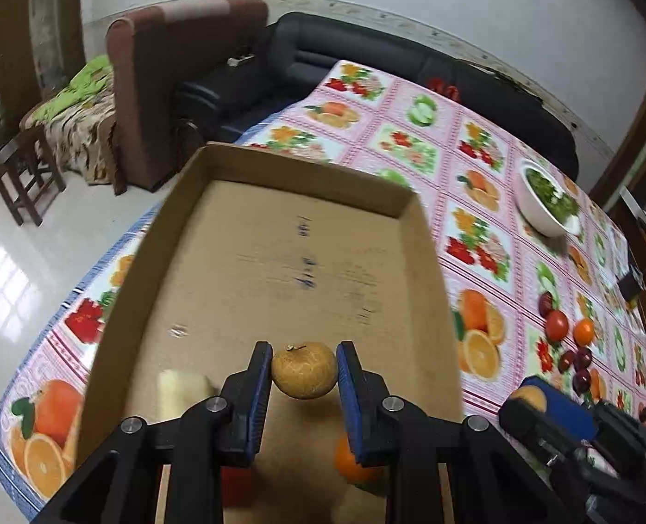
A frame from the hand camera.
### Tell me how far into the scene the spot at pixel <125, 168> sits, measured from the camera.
113.8 cm

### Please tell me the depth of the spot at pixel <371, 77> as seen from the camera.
42.8 cm

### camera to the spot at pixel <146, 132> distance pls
98.5 cm

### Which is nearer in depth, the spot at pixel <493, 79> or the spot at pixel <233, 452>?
the spot at pixel <233, 452>

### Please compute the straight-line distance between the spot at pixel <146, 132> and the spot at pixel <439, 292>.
130.3 cm

